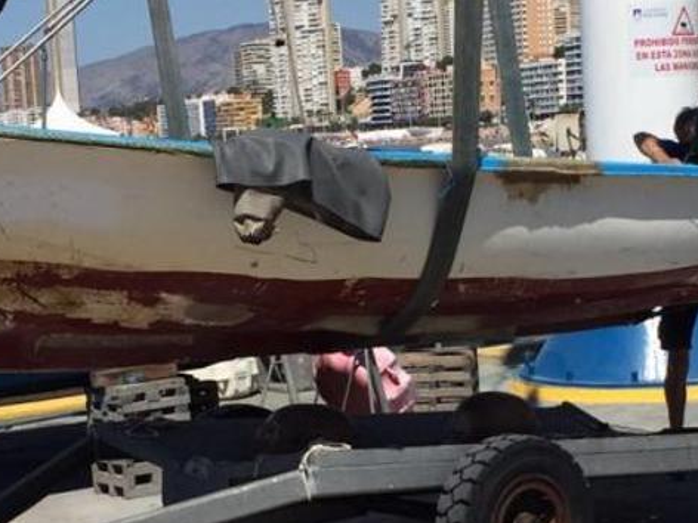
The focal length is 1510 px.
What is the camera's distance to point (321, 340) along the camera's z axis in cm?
556

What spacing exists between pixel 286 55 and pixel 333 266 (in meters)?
2.07

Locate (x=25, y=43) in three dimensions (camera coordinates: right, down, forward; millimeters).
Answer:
(-1327, -896, 6182)

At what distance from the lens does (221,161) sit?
4671 millimetres

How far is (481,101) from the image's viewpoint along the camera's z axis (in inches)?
205

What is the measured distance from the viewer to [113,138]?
4.56m

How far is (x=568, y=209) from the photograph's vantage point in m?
5.50

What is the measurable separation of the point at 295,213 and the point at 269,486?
88 cm

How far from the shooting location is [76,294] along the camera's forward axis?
4.75 m

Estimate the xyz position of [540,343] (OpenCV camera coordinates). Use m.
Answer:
(1.32, 0.57, 10.45)

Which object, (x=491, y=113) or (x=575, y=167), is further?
(x=491, y=113)

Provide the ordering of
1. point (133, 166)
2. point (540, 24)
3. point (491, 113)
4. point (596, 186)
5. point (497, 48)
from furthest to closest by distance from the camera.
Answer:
point (540, 24), point (491, 113), point (497, 48), point (596, 186), point (133, 166)

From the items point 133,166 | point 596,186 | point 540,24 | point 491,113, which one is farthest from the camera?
point 540,24

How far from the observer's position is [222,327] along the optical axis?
5.15 metres

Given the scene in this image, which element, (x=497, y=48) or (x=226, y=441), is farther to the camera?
(x=497, y=48)

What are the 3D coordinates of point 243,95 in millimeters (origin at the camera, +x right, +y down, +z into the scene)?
(-561, -883, 8004)

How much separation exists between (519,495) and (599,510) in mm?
1566

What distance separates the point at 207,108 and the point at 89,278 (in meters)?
2.66

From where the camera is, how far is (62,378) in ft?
25.4

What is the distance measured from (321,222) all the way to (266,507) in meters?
0.92

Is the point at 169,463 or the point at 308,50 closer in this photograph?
the point at 169,463

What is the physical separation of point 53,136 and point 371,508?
1.71 metres

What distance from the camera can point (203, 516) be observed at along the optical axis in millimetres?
4621
